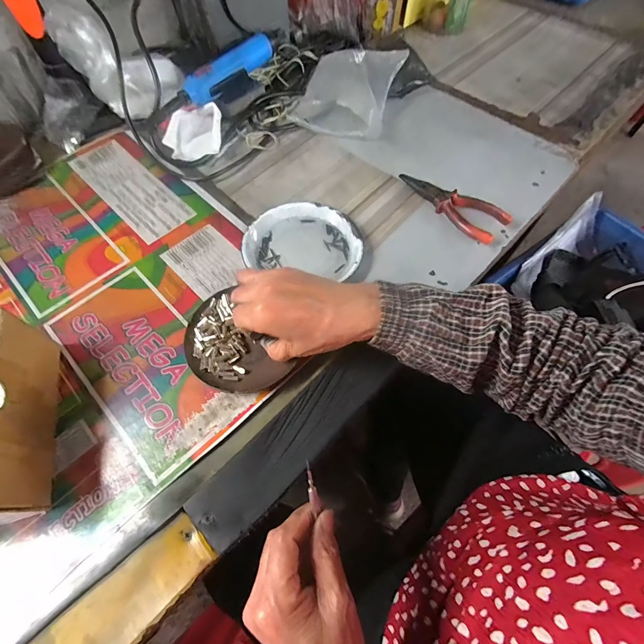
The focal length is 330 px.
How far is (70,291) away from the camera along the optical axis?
1.209 feet

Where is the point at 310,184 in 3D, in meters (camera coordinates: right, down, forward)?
(-0.015, -0.182, 0.456)

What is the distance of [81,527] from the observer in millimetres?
249

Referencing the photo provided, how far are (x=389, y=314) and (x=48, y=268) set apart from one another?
39.0 cm

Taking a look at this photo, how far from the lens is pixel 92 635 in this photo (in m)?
0.217

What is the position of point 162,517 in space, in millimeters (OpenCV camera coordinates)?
(-126, 156, 253)

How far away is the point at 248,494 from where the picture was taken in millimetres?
257

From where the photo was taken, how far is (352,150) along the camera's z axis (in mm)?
490

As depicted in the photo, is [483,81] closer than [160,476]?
No

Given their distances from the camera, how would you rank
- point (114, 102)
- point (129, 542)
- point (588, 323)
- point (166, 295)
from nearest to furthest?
point (129, 542) < point (588, 323) < point (166, 295) < point (114, 102)

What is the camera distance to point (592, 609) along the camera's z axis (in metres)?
0.182

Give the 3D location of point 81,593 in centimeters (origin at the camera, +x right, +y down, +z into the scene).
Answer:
(-17.4, 19.8, 22.8)

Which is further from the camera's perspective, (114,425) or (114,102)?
(114,102)

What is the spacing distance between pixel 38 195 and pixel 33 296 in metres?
0.164

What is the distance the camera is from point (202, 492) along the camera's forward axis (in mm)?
255

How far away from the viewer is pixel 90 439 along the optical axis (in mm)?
288

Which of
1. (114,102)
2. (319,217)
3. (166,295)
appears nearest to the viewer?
(166,295)

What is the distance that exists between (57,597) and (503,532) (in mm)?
360

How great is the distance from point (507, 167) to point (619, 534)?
0.445 m

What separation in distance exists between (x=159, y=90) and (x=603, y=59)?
30.27 inches

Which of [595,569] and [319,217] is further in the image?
[319,217]

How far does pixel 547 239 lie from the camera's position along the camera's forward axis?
0.515m

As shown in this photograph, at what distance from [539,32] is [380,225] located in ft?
2.045
